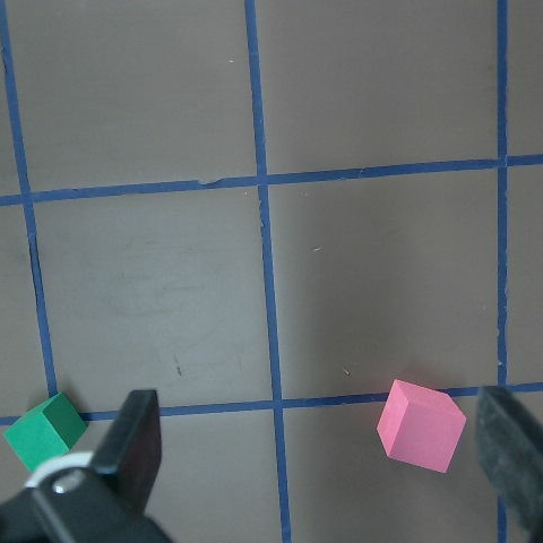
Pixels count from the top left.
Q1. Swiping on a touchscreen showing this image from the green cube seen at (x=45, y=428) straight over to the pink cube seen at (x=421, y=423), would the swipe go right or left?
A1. right

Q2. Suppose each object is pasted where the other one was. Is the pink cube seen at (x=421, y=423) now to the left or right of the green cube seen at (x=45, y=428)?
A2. left

